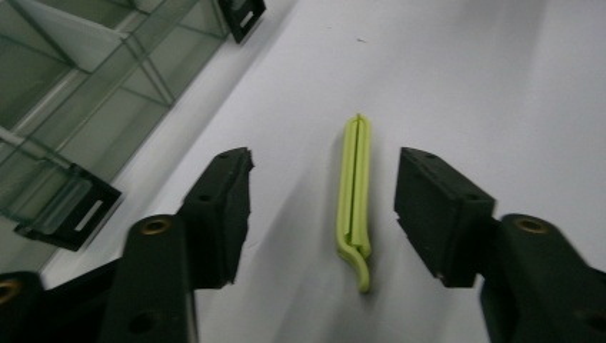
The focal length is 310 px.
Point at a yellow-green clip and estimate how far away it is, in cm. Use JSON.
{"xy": [352, 229], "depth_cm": 11.3}
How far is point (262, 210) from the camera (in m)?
0.125
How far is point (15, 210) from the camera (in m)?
0.094
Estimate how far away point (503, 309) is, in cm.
6.6
